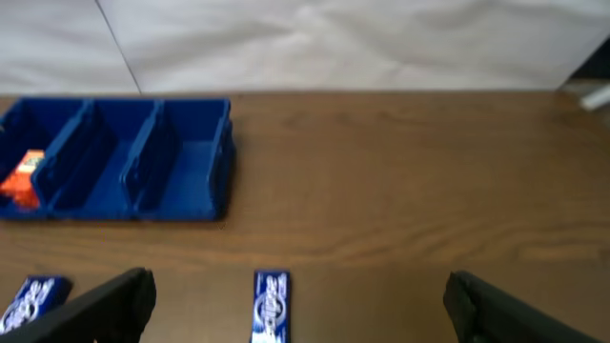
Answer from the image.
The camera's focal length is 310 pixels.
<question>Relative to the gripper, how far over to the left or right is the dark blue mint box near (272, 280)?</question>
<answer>Roughly 3.6 cm to the left.</answer>
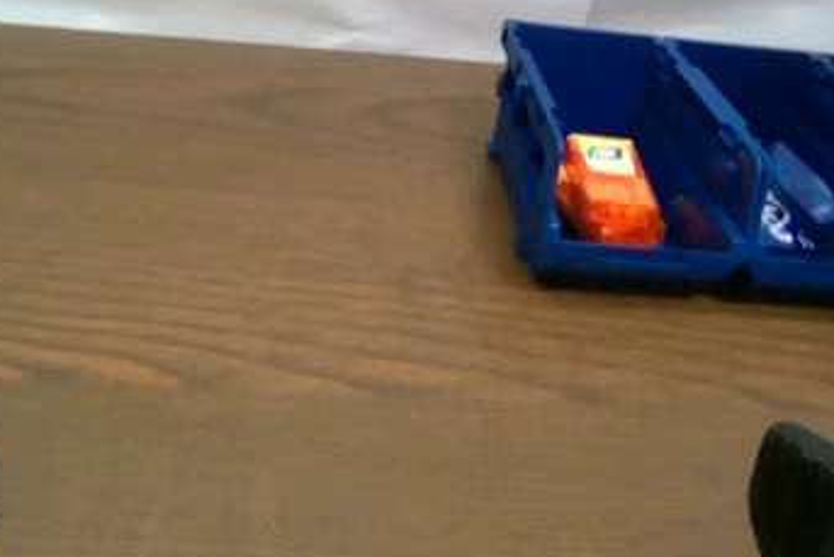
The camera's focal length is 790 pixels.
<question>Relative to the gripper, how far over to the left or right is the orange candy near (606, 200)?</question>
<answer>Roughly 10.6 cm to the right.</answer>
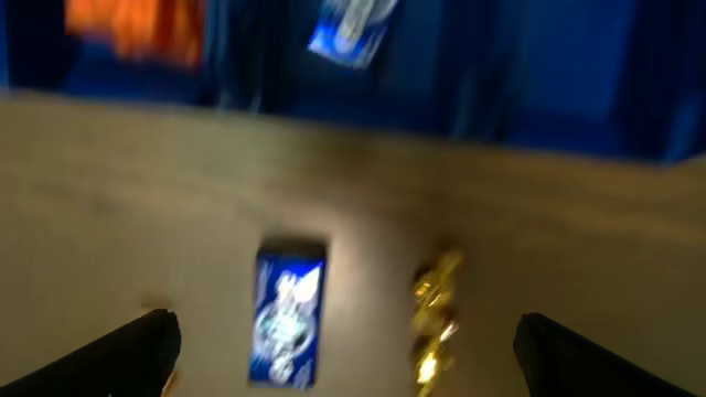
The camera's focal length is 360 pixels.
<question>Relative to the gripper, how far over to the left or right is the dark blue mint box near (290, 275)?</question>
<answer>Roughly 3.3 cm to the left.</answer>
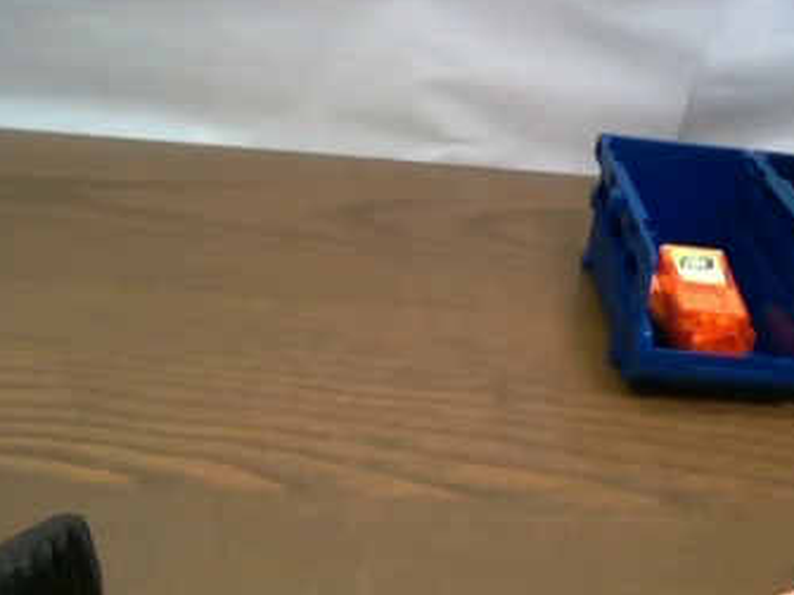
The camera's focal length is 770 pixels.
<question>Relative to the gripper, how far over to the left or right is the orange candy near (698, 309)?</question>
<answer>Roughly 10.6 cm to the right.</answer>
